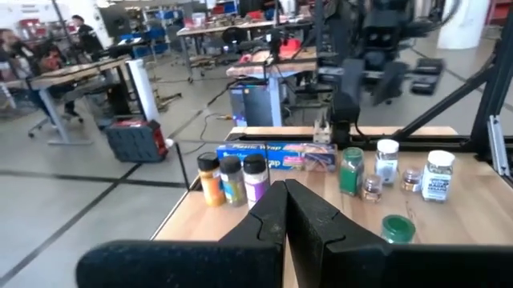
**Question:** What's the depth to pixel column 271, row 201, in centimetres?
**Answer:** Its depth is about 8.3 cm.

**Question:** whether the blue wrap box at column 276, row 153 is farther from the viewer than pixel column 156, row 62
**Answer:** no

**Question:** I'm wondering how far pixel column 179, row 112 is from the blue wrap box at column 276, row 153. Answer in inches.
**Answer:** It's about 126.0 in.

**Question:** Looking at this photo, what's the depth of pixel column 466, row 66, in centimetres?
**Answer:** Roughly 353.9 cm.

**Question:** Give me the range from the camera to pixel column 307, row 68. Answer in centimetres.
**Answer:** It's 202.3 cm away.

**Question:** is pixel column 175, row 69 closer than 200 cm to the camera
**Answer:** no

